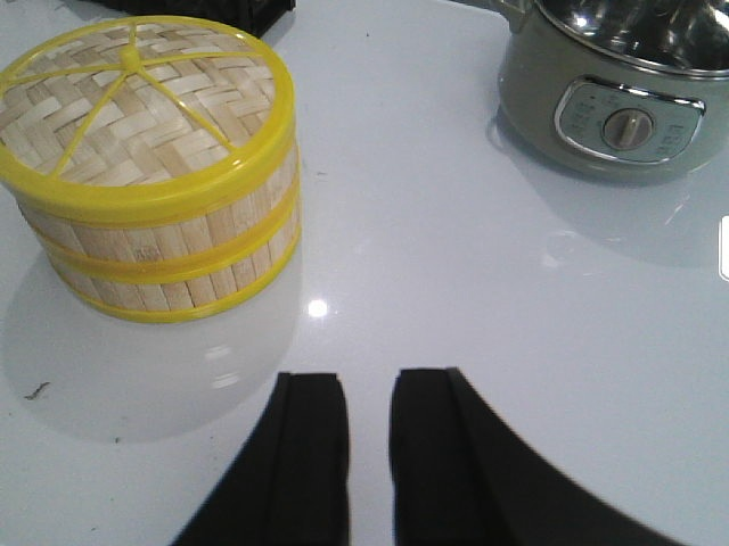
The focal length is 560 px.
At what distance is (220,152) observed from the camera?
37.7 cm

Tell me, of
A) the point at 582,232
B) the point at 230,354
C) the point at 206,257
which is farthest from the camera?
the point at 582,232

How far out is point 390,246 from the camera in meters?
0.52

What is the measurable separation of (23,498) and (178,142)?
0.833 ft

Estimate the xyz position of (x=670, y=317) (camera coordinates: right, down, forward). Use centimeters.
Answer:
(26.5, 5.0, 48.5)

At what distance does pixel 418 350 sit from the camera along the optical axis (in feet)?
1.49

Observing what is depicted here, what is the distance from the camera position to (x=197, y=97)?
39.2cm

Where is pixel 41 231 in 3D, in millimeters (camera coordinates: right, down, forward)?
(-224, -20, 396)

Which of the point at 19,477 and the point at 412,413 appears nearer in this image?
the point at 412,413

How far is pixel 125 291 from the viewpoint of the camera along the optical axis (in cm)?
42.1

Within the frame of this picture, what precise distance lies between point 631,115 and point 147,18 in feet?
1.38

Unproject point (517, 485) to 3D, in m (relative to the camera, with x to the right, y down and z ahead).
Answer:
(0.021, 0.031, 0.078)

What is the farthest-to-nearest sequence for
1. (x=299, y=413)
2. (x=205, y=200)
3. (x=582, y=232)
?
1. (x=582, y=232)
2. (x=205, y=200)
3. (x=299, y=413)

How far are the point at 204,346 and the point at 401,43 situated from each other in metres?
0.48

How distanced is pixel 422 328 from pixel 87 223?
0.26 m

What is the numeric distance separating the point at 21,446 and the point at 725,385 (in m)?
0.53

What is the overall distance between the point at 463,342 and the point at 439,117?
29.0 centimetres

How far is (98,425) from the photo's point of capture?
40.1 cm

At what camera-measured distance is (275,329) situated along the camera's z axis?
457mm

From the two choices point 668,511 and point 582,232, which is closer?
point 668,511

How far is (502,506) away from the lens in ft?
0.24

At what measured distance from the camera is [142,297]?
426mm

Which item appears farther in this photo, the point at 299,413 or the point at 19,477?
the point at 19,477
